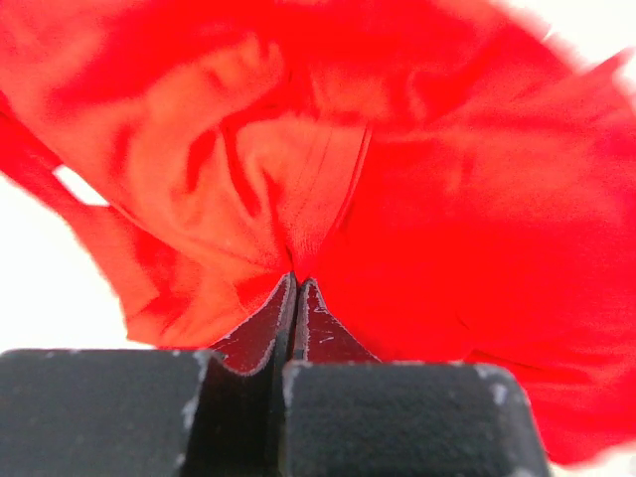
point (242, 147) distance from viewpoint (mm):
206
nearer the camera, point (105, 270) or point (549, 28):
point (105, 270)
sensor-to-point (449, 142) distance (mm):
217
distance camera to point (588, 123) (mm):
231
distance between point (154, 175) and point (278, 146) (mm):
66
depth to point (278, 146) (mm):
208
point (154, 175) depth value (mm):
202
